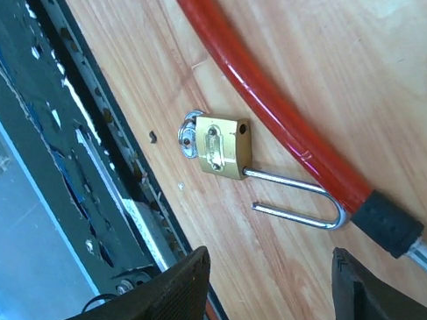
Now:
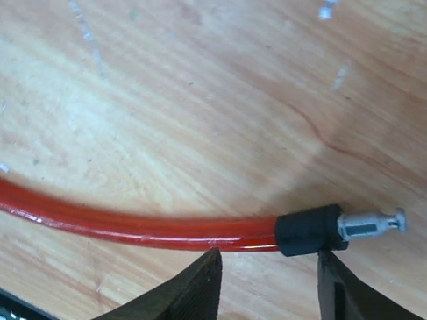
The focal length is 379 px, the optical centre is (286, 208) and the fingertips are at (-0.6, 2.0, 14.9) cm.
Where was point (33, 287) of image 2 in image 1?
[110, 20]
